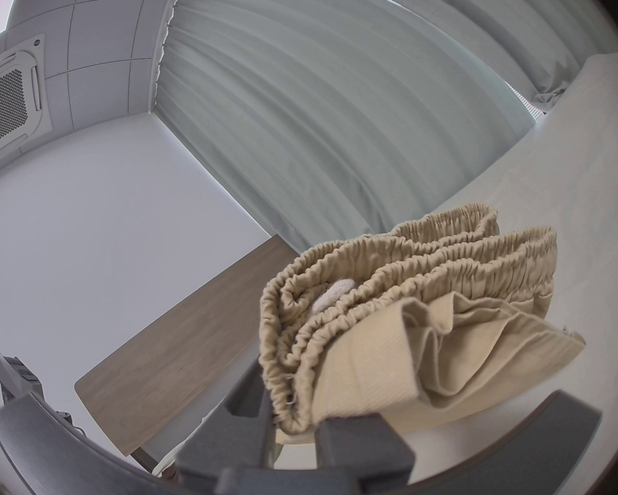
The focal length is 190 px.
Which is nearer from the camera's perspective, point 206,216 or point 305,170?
point 305,170

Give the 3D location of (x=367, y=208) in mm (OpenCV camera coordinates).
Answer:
(309, -202, 977)

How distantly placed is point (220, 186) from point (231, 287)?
2.872 feet

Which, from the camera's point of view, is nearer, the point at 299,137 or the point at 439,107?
the point at 439,107

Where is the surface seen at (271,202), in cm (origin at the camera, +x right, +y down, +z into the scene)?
(-25.1, -30.6, 125.6)

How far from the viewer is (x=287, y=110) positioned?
2.903 ft

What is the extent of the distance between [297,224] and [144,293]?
0.998 m

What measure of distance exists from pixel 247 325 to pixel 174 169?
1335 mm

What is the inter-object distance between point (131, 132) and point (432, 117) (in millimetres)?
2333

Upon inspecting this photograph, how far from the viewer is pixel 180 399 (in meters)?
0.584

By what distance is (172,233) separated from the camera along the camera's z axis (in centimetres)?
102.0

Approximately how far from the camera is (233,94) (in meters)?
0.941

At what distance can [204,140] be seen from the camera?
4.102ft

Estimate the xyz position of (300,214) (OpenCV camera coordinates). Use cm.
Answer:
(-5.4, -20.8, 121.0)

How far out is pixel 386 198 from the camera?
890 millimetres

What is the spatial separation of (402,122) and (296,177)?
63.2 cm

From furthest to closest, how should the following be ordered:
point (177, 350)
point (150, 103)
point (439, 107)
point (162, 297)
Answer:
point (150, 103), point (162, 297), point (177, 350), point (439, 107)

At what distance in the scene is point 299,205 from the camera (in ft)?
3.861

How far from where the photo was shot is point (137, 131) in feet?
4.028

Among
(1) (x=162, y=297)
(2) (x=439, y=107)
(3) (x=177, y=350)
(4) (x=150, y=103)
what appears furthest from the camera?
(4) (x=150, y=103)

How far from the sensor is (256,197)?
129.8 cm

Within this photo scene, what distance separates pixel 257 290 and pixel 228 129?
1.096 meters

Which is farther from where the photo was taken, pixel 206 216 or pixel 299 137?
pixel 206 216
